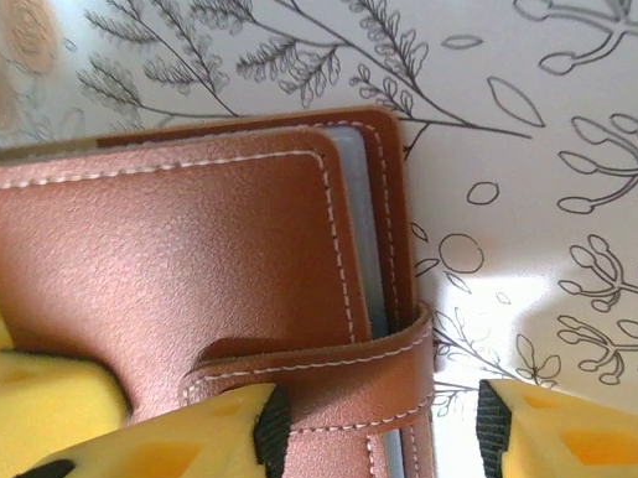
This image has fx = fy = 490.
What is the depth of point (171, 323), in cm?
8.8
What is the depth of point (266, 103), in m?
0.104
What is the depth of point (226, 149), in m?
0.074
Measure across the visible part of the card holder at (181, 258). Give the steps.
Real span: about 7.7 cm
Opposite edges: (31, 351), (416, 306)
Apparent span = sqrt((416 - 31)^2 + (351 - 306)^2) = 388 px
